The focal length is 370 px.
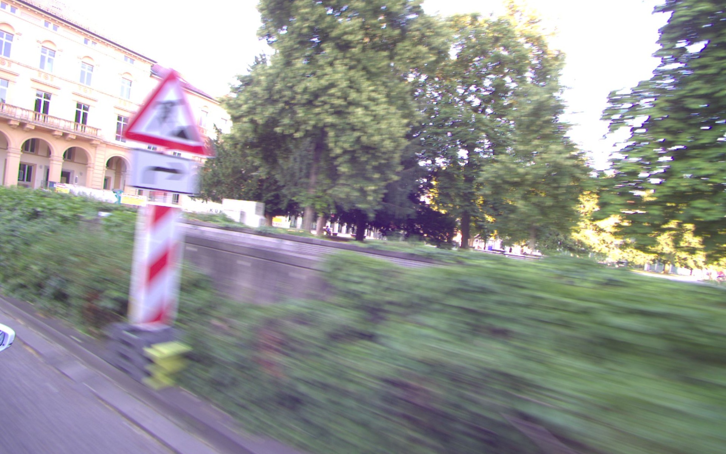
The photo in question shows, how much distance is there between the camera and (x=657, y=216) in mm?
12957

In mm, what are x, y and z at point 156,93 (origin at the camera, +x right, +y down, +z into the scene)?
(-1717, -1141, 3082)

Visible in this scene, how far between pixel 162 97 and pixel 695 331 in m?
4.04

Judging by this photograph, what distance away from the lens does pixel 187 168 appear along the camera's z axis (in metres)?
3.37

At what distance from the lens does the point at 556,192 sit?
1417 cm

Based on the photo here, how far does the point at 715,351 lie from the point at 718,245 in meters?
13.7

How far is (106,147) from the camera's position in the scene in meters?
41.0

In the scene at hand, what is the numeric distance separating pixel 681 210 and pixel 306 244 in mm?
13281

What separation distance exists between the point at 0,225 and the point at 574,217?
1658 cm

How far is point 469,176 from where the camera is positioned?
2216cm

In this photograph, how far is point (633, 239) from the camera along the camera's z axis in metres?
13.1

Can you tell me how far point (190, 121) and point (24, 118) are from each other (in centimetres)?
4458

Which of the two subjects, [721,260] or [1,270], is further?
[721,260]

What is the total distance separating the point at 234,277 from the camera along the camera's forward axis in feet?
13.5

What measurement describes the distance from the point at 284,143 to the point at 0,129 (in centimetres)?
3401

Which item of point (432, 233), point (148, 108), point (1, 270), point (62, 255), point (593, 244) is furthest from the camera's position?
point (593, 244)

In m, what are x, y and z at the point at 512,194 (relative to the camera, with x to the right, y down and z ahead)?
(6.06, -1.69, 15.28)

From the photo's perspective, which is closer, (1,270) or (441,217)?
(1,270)

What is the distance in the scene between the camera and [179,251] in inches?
204

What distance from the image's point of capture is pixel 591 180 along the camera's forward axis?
14194 millimetres

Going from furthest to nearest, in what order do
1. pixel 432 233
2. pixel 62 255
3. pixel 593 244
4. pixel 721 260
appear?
pixel 593 244 → pixel 432 233 → pixel 721 260 → pixel 62 255

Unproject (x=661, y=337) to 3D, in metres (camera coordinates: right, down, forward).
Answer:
(1.73, 0.56, 2.17)
